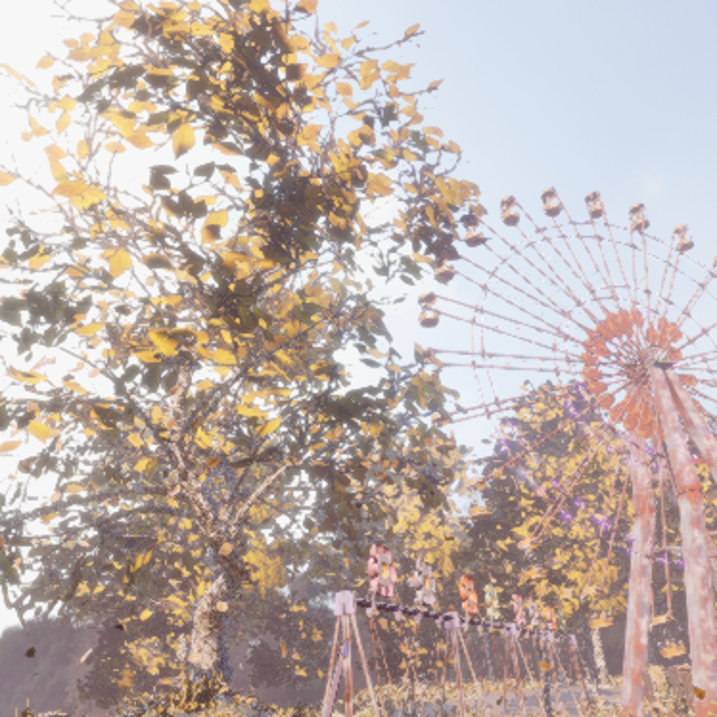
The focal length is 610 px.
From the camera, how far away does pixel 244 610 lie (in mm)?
64145

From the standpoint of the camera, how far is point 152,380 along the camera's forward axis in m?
19.7

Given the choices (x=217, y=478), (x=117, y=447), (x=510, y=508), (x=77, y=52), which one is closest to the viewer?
(x=77, y=52)

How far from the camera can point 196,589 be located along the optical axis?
51858 mm

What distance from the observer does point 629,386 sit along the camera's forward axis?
53546 mm

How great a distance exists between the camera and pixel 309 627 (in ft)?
201

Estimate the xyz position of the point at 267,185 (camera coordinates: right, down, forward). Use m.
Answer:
(-2.59, -5.19, 18.69)

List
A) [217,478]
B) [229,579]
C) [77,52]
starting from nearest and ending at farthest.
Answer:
[77,52] → [229,579] → [217,478]

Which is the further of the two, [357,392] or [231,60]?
[357,392]

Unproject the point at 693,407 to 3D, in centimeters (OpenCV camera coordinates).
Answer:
(2822, 408, 4841)

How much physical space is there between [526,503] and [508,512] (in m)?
2.01

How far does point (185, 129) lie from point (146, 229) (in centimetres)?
357

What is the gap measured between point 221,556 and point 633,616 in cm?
3437

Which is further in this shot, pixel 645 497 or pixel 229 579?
pixel 645 497

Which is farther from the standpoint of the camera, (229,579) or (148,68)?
(229,579)

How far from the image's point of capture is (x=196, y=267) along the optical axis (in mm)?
23565

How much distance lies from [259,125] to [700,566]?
130 ft

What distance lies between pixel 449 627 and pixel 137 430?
4997 cm

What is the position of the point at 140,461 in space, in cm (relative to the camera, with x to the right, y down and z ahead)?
(-1127, 540, 3452)

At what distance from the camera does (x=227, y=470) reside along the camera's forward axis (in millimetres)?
38406

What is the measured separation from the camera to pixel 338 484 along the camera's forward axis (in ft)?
112

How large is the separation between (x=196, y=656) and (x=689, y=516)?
1510 inches

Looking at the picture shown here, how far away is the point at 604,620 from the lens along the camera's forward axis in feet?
136
